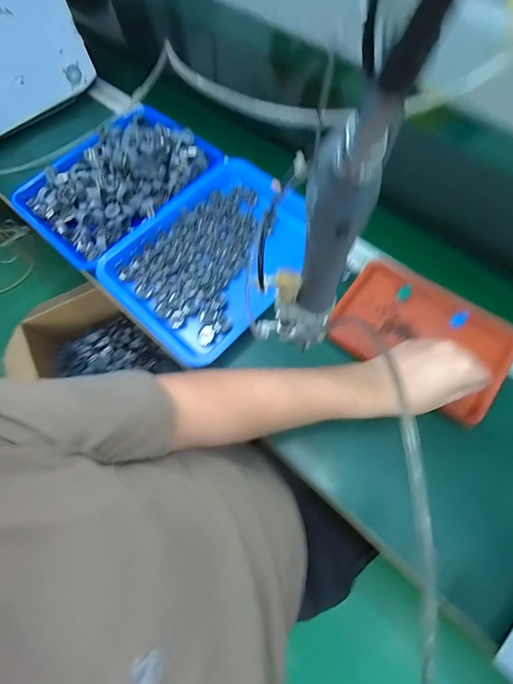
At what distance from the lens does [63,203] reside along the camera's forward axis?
0.595m

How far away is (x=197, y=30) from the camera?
1210 mm

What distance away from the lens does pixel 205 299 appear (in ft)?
1.713

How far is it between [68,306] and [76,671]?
117.8 cm

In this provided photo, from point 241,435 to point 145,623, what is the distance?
0.192 meters

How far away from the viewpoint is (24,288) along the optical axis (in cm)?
194.6

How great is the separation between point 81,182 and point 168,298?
0.930 feet

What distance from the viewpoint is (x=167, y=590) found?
0.225m

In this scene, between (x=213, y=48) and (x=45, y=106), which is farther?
(x=213, y=48)

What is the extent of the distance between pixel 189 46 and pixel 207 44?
0.097 meters

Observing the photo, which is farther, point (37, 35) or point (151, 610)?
point (37, 35)

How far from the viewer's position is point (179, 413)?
1.130 ft

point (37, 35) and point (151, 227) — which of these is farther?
point (37, 35)

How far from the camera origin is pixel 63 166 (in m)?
0.653

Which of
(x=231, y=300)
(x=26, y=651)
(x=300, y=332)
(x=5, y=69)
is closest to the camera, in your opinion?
(x=26, y=651)

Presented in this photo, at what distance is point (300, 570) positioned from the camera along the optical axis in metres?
0.450

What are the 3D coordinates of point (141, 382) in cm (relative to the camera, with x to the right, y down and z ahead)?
(-12.2, 4.2, 35.3)

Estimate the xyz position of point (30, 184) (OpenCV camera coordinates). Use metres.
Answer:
(-0.429, -0.299, 0.631)

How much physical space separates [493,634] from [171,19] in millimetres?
1664

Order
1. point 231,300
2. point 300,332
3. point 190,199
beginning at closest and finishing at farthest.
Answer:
point 300,332
point 231,300
point 190,199

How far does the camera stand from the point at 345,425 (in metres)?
0.440

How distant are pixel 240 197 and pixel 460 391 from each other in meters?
0.467

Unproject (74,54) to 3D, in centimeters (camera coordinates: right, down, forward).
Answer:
(-37.5, -59.4, 68.8)
